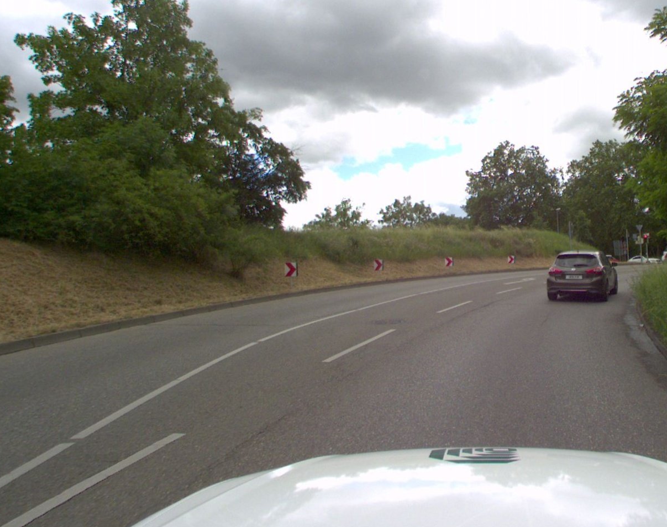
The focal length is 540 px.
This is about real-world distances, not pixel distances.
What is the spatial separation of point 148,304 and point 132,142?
5931 mm

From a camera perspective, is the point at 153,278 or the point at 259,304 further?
the point at 153,278

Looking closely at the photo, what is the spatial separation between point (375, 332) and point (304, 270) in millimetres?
14754

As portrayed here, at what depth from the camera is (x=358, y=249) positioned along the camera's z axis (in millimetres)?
30164

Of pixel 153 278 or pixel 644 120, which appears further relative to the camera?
pixel 153 278

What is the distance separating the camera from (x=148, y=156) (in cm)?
1906

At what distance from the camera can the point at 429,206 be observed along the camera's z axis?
6178 cm

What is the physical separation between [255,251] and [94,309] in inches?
254

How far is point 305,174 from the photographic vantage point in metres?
28.7

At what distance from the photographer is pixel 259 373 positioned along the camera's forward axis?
709 cm

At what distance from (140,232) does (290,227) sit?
989 centimetres

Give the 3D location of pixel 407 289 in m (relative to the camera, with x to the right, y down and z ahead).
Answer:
(2.93, 0.99, 20.36)

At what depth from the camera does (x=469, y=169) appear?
234 feet

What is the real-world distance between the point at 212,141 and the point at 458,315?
67.1ft

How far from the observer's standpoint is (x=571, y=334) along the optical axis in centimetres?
874

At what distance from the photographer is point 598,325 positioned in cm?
968

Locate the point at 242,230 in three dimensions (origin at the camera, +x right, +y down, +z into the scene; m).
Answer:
(-3.43, -1.38, 23.83)

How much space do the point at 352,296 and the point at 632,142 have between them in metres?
11.6

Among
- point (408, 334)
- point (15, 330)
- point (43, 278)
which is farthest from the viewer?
point (43, 278)

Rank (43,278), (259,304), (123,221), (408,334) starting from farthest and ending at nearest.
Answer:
1. (123,221)
2. (259,304)
3. (43,278)
4. (408,334)

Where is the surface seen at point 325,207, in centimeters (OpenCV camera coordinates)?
(-28, -572, 5748)

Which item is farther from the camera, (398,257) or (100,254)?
(398,257)

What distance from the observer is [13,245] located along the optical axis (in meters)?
15.2
